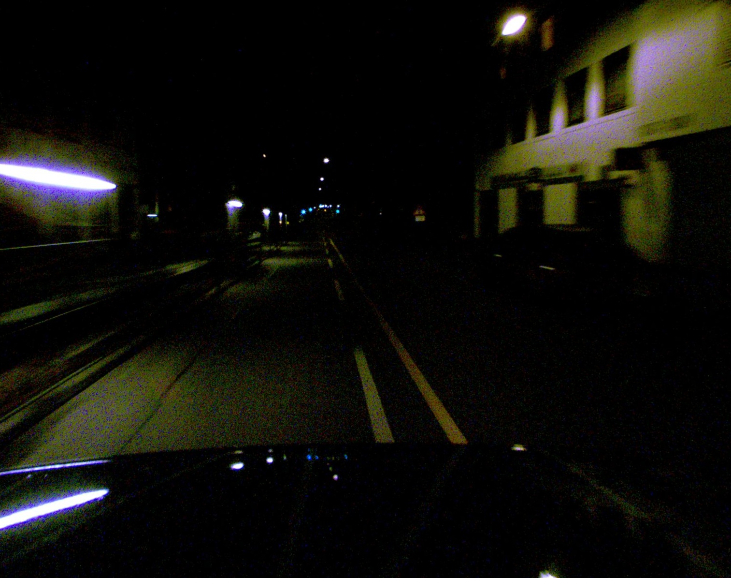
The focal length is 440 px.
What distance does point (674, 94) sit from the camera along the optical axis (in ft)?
31.6

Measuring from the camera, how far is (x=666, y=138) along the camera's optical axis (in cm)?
1003

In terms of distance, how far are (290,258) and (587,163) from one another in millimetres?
11494

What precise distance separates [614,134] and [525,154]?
5.15m

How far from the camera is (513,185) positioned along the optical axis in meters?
18.7

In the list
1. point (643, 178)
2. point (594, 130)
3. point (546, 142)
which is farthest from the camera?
point (546, 142)

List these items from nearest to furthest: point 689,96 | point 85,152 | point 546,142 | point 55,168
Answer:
1. point 689,96
2. point 546,142
3. point 55,168
4. point 85,152

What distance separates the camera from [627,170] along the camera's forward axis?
11375mm

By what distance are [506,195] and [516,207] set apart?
116cm

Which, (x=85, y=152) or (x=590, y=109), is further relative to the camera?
(x=85, y=152)

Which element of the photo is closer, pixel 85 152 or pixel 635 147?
pixel 635 147

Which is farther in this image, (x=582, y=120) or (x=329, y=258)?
(x=329, y=258)

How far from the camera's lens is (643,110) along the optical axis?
1053 cm

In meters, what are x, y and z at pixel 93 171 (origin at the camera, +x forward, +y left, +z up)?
(21.52, 14.73, 6.22)

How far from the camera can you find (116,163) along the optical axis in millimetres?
24095

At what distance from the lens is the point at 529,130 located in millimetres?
16933

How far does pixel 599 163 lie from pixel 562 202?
227 centimetres

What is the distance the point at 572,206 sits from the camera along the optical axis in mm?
14627

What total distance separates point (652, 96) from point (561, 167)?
15.6 feet

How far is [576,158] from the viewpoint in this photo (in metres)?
14.1

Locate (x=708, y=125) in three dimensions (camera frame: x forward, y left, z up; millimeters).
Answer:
(8959, -6550, 3221)

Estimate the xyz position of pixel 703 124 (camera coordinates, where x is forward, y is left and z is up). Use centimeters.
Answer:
(910, -656, 330)

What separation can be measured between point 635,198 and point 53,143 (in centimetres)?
2241
